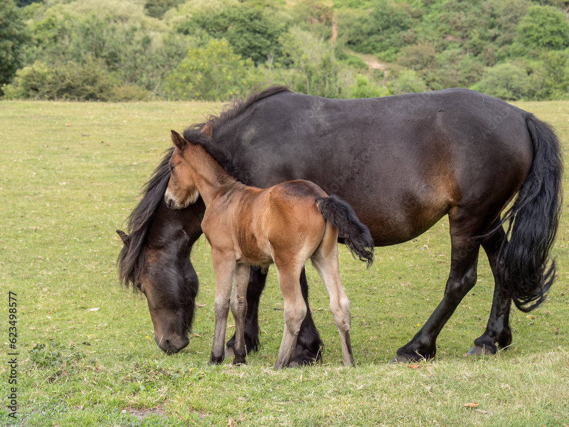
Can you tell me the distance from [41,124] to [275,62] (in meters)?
35.0

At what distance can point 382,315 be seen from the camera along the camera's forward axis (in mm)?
6656

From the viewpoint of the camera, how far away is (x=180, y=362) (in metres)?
4.48

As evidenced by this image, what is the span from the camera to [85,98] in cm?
2370

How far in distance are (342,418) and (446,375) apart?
97cm

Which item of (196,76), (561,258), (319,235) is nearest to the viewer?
(319,235)

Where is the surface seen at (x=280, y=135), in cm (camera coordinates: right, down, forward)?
(-3, -71, 482)

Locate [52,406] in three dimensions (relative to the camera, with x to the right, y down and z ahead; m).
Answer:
(-1.47, 1.22, 3.34)

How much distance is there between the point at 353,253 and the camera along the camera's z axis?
396cm

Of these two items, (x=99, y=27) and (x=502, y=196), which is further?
(x=99, y=27)

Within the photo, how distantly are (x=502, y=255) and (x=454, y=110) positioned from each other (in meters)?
1.47

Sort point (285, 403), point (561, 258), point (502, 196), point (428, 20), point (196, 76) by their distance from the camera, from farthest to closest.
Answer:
1. point (428, 20)
2. point (196, 76)
3. point (561, 258)
4. point (502, 196)
5. point (285, 403)

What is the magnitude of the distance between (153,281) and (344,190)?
2020 millimetres

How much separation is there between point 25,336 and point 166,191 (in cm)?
243

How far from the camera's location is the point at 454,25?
175 ft

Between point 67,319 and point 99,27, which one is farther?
point 99,27

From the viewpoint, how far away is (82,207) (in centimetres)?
1090

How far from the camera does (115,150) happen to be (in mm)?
15008

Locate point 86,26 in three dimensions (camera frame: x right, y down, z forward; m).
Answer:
(-12.12, -11.42, 32.22)

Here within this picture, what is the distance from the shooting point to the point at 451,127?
476 centimetres

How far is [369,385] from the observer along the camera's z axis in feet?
11.6

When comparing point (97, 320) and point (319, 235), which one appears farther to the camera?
point (97, 320)

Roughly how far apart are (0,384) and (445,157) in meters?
3.94
